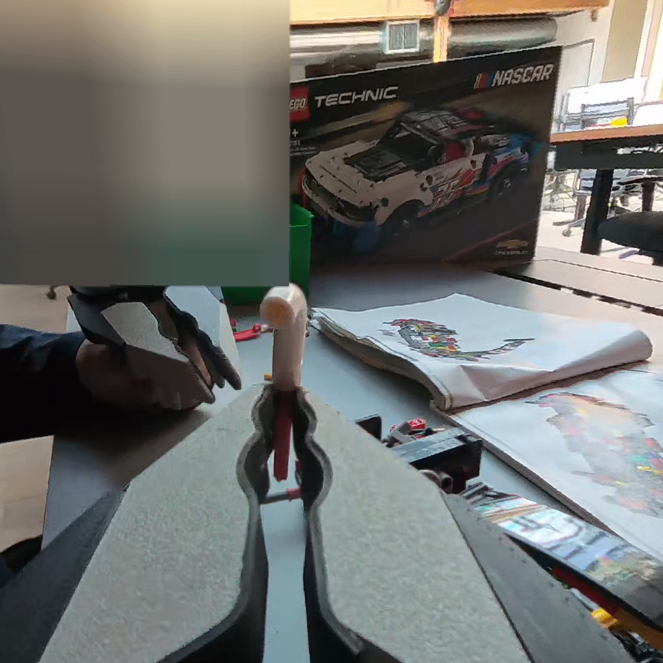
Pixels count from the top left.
**Question:** I want the one farther from the camera, the white curved tube @ 287,338 or point 612,582.
**Answer:** point 612,582

**Question:** Is the set box @ 426,156 more distant from the camera than 100 cm?
**Answer:** no

**Question:** Depth to point 358,276, please.
**Answer:** 83.9 cm

**Question:** Work out how far point 607,356 is from the camera's viewpoint.
**Answer:** 43.2 cm

**Question:** Tell me the distance between the camera and point 119,399.
**Answer:** 38.2 cm

**Question:** Let me know the depth of point 525,91.
**Answer:** 81.1 cm

**Question:** Which one is deeper in the image, point 597,463 or point 570,272?
**Answer:** point 570,272

**Question:** Checking: how far is the white curved tube @ 287,338 from the set box @ 426,156?
**Answer:** 78.4 cm

